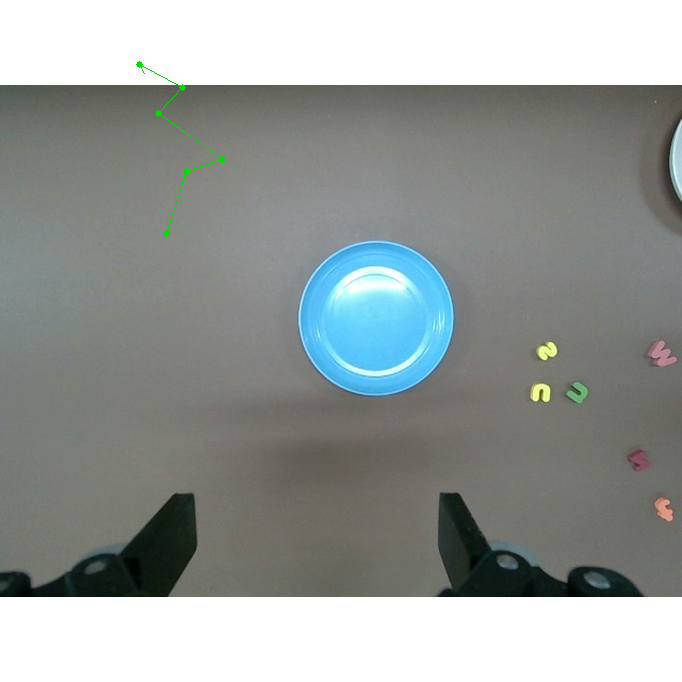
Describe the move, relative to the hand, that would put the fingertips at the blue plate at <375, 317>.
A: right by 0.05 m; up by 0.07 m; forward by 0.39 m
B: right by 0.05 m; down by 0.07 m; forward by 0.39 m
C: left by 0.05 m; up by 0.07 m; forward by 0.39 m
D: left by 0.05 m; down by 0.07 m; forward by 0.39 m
A
